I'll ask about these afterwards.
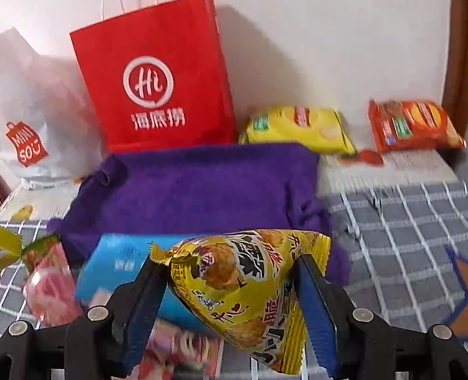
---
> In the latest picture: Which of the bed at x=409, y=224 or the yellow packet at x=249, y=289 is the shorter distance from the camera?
The yellow packet.
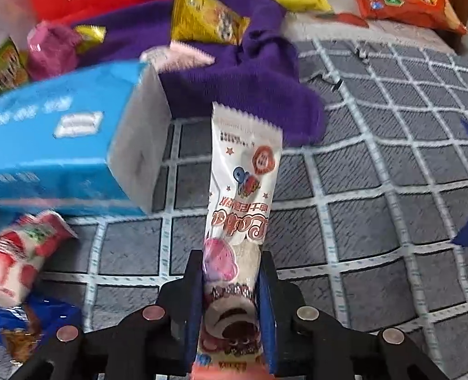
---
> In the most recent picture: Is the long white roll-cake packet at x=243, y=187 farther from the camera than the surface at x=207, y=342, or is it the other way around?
The long white roll-cake packet at x=243, y=187.
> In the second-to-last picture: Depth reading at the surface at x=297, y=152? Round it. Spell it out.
Forty-one centimetres.
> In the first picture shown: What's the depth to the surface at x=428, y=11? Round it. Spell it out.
Thirty-six centimetres.
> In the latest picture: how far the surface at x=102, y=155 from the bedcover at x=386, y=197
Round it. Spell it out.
Fifteen centimetres.
